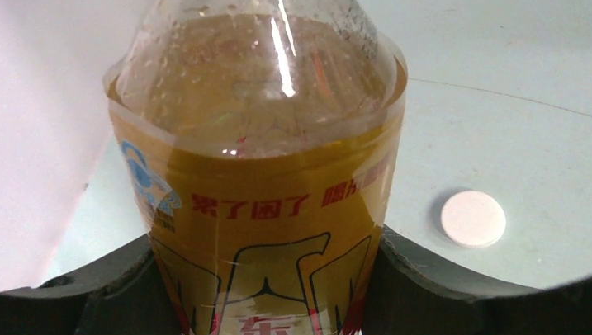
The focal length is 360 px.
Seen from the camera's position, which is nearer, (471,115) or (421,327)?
(421,327)

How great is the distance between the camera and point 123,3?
0.563 metres

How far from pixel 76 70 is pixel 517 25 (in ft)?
1.930

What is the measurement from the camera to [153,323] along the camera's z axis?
8.7cm

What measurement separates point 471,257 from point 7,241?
2.224 feet

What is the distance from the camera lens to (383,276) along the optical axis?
94 millimetres

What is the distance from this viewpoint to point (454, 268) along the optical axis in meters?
0.082

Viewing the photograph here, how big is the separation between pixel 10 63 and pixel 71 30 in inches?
3.79

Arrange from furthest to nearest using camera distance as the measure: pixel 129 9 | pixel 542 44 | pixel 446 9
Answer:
pixel 129 9 > pixel 446 9 > pixel 542 44

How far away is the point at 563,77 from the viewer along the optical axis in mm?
252

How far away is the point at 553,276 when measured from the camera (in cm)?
22.4

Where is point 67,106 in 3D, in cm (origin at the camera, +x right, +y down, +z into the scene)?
(-37.1, -9.8, 55.6)

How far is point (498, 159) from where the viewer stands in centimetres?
25.9

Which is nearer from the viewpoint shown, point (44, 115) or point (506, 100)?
point (506, 100)

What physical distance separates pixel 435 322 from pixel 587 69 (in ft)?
0.880

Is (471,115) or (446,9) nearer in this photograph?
(471,115)

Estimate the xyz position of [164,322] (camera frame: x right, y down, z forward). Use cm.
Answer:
(-3.6, 4.2, 9.5)

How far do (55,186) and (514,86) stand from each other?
66.1 centimetres

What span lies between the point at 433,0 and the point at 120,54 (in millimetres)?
498

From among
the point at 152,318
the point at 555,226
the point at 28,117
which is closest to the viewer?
the point at 152,318

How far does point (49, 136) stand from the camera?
1.815 ft

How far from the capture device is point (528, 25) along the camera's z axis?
274 mm

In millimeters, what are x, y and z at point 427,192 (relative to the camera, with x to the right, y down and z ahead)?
(101, 20, 279)
